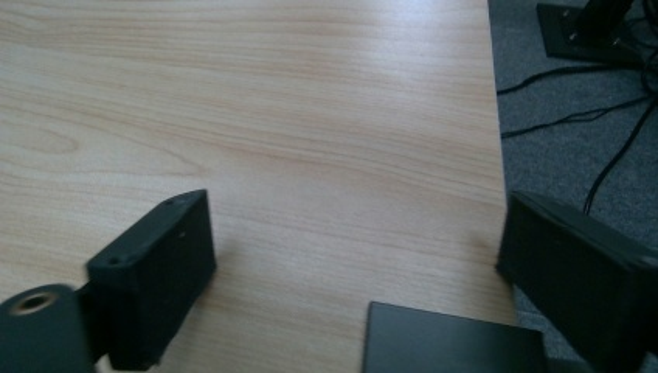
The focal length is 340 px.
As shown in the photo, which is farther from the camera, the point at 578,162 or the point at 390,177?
the point at 578,162

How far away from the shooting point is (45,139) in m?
0.12

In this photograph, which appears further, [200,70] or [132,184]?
[200,70]

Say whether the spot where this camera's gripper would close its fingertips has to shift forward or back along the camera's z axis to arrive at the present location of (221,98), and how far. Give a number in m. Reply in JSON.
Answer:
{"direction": "forward", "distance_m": 0.022}

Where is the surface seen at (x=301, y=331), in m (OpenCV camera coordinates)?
(-0.007, 0.039, 0.091)

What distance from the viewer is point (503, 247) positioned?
90 mm

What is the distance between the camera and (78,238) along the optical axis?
105 mm

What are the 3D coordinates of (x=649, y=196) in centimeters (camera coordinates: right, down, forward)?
(86.2, 2.8, 90.0)

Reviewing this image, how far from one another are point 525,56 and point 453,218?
53.28 inches

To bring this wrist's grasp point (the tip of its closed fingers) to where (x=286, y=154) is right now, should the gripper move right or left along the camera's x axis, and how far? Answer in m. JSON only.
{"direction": "left", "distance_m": 0.024}

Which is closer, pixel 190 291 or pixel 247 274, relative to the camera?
pixel 190 291

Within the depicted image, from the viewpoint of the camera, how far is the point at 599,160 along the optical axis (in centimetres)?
96.3

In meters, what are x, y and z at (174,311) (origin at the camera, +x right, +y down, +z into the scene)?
(-0.032, 0.026, 0.070)

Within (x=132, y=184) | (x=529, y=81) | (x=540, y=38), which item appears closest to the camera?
(x=132, y=184)

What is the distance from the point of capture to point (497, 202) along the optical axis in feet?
0.36

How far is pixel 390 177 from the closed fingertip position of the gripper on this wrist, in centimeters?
1.6

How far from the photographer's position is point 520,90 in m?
1.11

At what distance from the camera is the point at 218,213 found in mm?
109

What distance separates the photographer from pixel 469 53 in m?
0.15

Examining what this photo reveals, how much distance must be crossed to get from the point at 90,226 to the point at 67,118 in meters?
0.05

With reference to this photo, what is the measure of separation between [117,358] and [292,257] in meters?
0.05

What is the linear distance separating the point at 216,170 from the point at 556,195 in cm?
103.1

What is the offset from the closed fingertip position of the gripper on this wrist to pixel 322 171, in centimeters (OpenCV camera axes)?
(-1.1, -1.2, 0.5)

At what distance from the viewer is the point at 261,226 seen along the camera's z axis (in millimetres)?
107

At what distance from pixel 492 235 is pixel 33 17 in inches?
8.77

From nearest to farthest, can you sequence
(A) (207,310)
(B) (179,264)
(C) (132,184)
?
(B) (179,264) → (A) (207,310) → (C) (132,184)

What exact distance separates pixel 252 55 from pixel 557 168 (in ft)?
3.47
